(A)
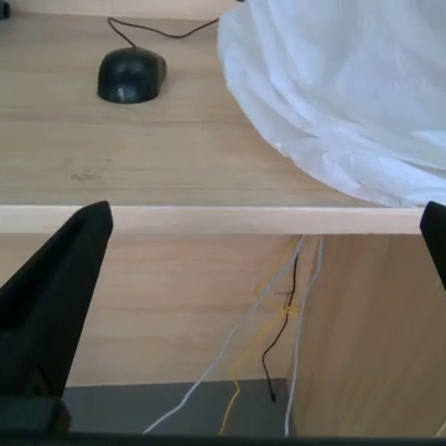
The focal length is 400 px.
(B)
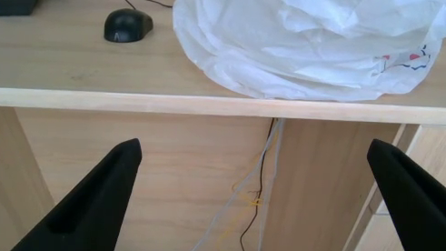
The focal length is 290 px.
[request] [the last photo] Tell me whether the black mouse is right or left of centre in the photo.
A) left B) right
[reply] A)
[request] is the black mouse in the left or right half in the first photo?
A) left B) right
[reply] A)
